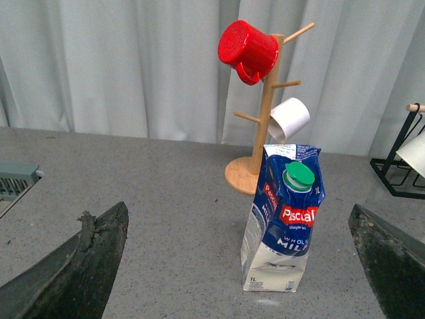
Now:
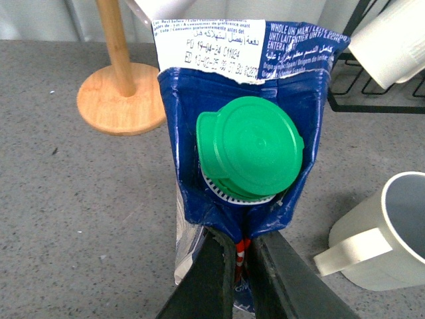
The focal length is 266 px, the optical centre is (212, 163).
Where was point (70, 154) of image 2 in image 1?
[225, 202]
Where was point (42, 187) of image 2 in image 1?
[213, 217]
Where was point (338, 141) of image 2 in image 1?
[399, 214]
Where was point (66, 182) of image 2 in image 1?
[226, 216]
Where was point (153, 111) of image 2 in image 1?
hidden
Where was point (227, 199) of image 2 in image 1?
moved
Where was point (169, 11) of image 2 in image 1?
[293, 130]
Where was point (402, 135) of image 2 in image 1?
out of view
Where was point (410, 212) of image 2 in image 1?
out of view
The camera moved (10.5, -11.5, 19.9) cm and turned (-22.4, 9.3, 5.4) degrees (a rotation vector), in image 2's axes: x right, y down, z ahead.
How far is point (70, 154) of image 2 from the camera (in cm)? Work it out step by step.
Match in image 1: (225, 202)
Lens distortion: small
Corrected for the turn = (225, 202) rotated by (22.4, -9.3, -5.4) degrees = (180, 97)
Parallax in x = 180 − 70 = 110 px
Pixels from centre = 180 − 212 = -32 px
Depth = (focal length × move right − pixels from centre × move ahead) / parallax = (266 × 10.5 − (-32) × 19.9) / 110 = (2793 − (-636.8)) / 110 = 3429.8 / 110 = 31.2 cm
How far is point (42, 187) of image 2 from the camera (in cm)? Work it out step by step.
Match in image 1: (213, 217)
Lens distortion: small
Corrected for the turn = (213, 217) rotated by (22.4, -9.3, -5.4) degrees = (169, 113)
Parallax in x = 169 − 42 = 127 px
Pixels from centre = 169 − 212 = -43 px
Depth = (focal length × move right − pixels from centre × move ahead) / parallax = (266 × 10.5 − (-43) × 19.9) / 127 = (2793 − (-855.7)) / 127 = 3648.7 / 127 = 28.7 cm
